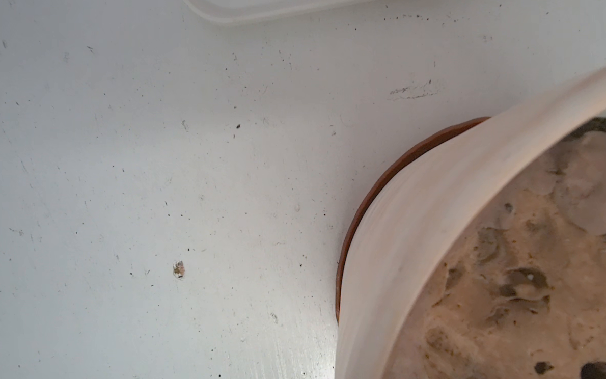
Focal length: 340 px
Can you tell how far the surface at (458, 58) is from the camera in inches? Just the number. 7.9
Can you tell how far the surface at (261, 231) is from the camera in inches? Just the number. 8.4
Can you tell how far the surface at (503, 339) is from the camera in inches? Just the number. 4.3
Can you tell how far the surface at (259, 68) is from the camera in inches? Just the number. 8.2
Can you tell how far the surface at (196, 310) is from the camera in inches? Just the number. 8.6
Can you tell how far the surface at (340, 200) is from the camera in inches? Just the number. 8.2
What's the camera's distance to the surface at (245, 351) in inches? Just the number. 8.6
